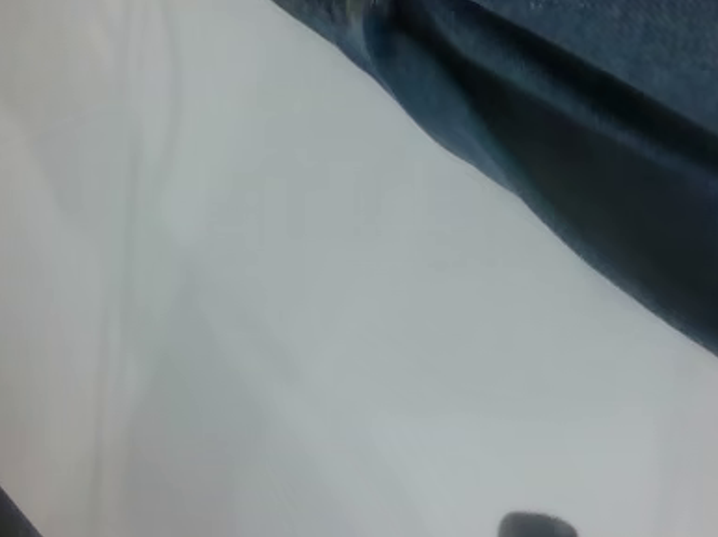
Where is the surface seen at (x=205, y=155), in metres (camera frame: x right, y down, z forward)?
(-0.052, -0.038, 0.382)

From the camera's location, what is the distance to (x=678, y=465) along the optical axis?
0.877 feet

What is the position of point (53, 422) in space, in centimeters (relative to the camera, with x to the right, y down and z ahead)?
(-13.1, 6.6, 48.2)

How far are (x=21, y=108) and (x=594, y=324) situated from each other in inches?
11.17

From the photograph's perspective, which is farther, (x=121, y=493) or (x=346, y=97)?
(x=121, y=493)

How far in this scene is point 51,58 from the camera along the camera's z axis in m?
0.45

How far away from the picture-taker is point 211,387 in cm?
39.7

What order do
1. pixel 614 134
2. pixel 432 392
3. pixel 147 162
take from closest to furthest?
pixel 614 134 → pixel 432 392 → pixel 147 162

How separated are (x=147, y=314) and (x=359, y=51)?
167 millimetres

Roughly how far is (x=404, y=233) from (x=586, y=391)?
0.231ft

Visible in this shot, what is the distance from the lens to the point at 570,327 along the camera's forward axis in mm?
284

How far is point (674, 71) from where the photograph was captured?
8.98 inches

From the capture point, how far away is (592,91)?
25.6 cm

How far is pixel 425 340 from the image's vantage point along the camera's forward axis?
1.051 ft

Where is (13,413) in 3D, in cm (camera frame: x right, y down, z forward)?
(-15.5, 6.6, 50.8)

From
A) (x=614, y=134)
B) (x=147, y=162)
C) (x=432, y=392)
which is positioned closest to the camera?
(x=614, y=134)

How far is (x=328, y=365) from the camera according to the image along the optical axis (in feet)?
1.15

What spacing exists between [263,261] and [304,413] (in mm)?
51

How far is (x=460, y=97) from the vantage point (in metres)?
0.27

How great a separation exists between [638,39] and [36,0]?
0.29m

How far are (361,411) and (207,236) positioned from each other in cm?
8.8

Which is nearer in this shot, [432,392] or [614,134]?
[614,134]

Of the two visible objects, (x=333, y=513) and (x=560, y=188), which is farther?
(x=333, y=513)
